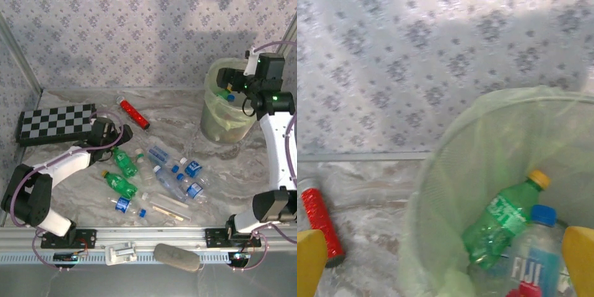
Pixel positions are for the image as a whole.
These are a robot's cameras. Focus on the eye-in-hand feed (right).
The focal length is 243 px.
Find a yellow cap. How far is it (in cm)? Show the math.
Location: (540, 179)
Edge pixels: (531, 171), (548, 185)
Size in the image = sqrt((548 - 531)^2 + (185 - 171)^2) = 22 px
Real size: about 3.0 cm
Depth = focal length * real size / size in the image = 243 * 3.0 / 22 = 33.1 cm
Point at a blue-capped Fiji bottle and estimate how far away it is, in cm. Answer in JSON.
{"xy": [534, 263], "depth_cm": 28.4}
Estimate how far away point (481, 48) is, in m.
0.399
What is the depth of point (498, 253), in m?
0.344
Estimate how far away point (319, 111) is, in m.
0.555
